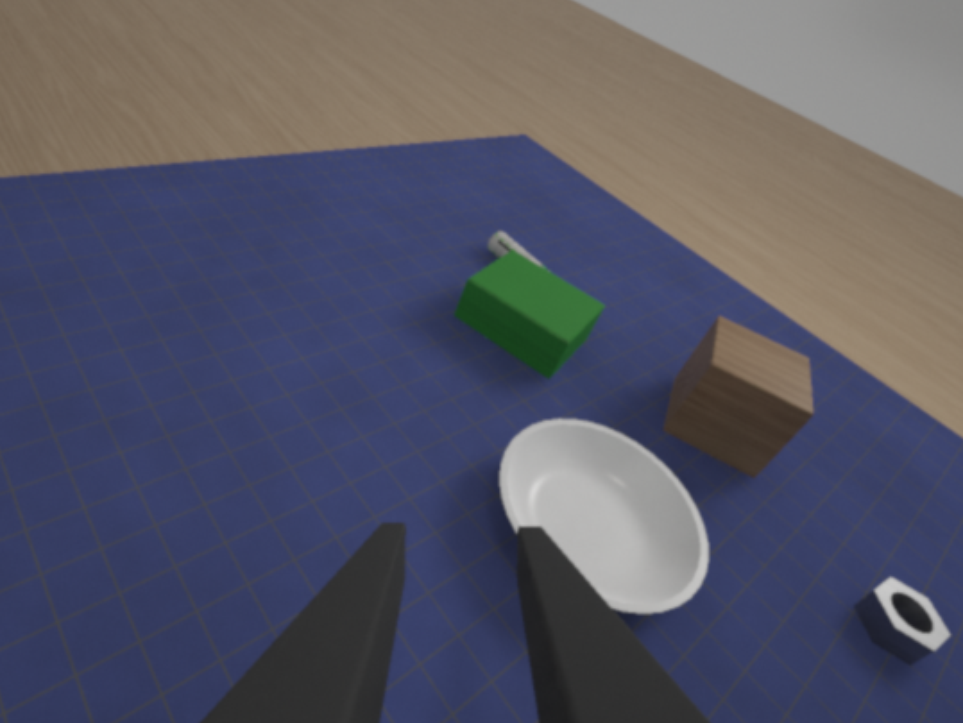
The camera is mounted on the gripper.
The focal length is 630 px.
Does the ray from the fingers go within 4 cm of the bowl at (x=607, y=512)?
no

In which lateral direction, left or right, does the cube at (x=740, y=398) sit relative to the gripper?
right

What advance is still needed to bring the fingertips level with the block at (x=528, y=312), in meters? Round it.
0.16 m

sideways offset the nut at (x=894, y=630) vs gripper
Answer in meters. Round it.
right 0.17 m

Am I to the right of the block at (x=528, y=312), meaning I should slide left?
no

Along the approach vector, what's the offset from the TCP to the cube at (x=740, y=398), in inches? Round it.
5 in

